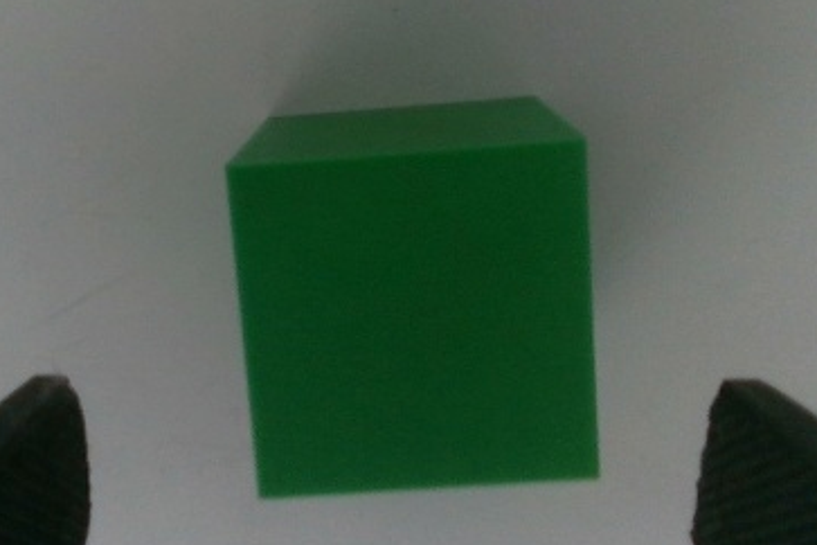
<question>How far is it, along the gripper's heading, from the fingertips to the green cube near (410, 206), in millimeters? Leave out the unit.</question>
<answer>29</answer>
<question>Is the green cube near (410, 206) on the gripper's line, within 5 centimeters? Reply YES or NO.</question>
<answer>YES</answer>
